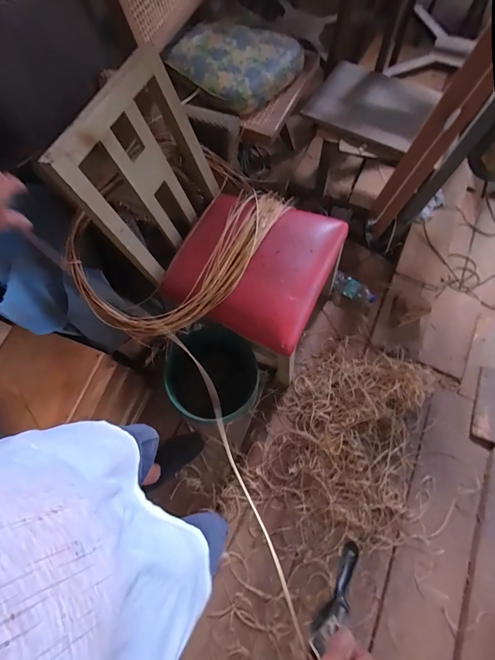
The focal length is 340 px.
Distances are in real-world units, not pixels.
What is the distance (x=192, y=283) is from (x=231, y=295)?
13.0 cm

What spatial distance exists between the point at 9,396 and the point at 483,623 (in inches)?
62.87

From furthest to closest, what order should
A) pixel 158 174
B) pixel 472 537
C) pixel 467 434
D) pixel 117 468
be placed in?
pixel 467 434 > pixel 472 537 > pixel 158 174 > pixel 117 468

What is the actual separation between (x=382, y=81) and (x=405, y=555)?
1786 millimetres

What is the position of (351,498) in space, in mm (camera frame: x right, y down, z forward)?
(364, 593, 1179)

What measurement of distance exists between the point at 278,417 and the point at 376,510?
0.457 meters

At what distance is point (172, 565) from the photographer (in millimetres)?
464

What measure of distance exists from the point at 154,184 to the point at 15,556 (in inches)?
35.10

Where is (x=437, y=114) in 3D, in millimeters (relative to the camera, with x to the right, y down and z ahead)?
(573, -651, 1012)

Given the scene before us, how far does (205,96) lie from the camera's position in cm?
117.3

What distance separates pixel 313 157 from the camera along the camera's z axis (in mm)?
1672

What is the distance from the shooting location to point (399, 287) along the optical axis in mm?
1397

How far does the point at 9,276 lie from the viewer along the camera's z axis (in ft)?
3.027

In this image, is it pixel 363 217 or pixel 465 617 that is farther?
pixel 363 217

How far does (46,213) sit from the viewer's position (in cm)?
115.7

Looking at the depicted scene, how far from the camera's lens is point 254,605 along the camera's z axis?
1069 mm

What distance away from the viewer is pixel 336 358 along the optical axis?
1304mm

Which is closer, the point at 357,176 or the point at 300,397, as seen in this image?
the point at 300,397

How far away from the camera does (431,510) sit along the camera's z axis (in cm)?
116.7

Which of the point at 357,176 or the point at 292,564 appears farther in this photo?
the point at 357,176

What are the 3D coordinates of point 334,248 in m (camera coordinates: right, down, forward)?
(0.270, -0.253, 1.046)

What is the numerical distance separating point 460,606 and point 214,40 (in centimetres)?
207.2

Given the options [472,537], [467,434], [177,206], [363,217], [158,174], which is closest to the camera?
[158,174]
